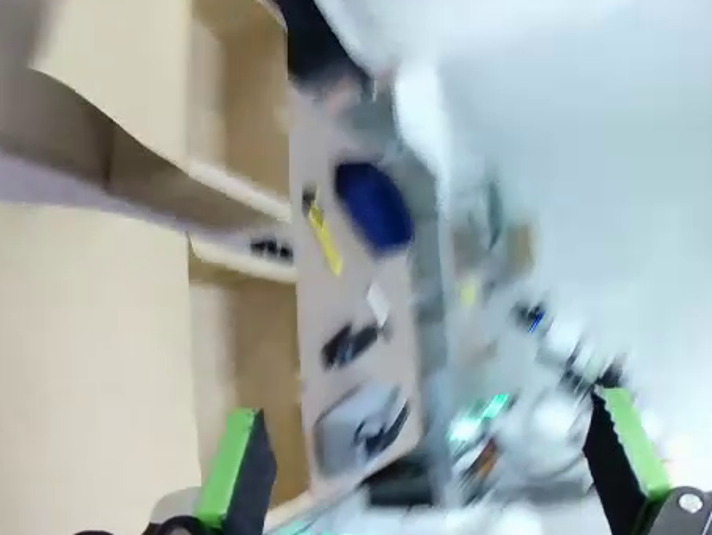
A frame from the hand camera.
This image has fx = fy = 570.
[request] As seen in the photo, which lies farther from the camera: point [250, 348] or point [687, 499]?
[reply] Point [250, 348].
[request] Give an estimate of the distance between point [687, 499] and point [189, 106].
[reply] 0.58m.
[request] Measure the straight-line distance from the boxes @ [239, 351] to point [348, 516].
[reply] 0.66m.
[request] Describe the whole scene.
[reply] The view is tilted and blurred, with pale wooden furniture on the left and a light surface holding assorted small items in the middle. A cluttered area with glowing green lights lies to the right, against a pale background. Parts of the gripper show along the bottom edge.
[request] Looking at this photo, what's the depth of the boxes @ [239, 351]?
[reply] 0.61m.
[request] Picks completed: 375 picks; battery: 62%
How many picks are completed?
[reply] 375 picks have been completed.
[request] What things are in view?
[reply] I can see a dark blue object, a yellow item, a small white item, some black items, a clear container, pale wooden furniture and two green-and-black gripper fingers.
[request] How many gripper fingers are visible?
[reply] Two gripper fingers are visible.
